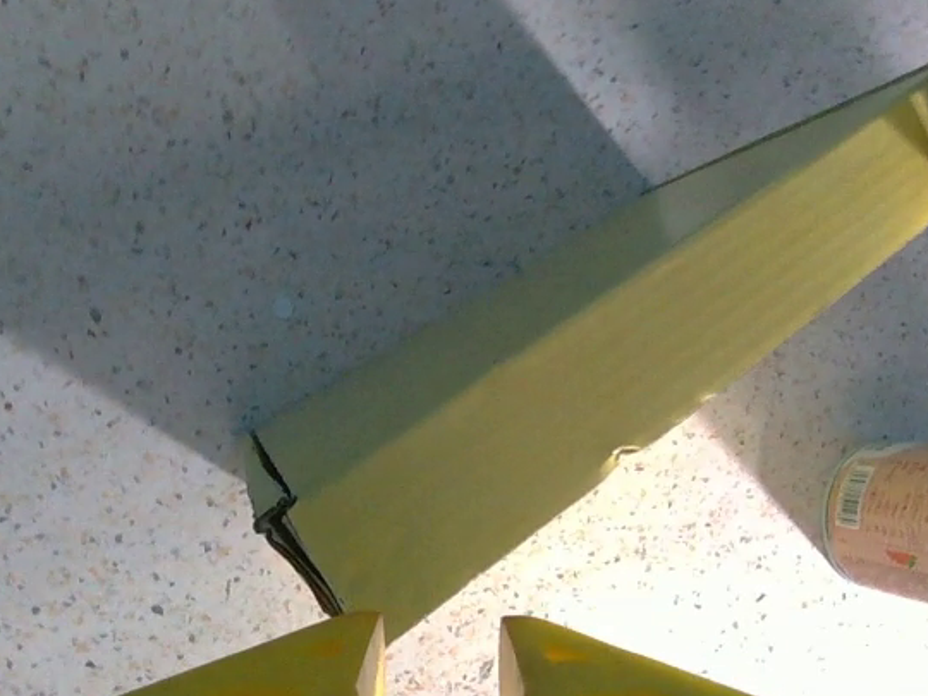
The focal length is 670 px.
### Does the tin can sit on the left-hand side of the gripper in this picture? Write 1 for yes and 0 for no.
0

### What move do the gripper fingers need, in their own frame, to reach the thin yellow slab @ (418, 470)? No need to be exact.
left by 4 mm; up by 5 mm; forward by 38 mm

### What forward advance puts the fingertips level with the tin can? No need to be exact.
164 mm

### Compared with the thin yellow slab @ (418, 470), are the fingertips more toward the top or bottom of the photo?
bottom

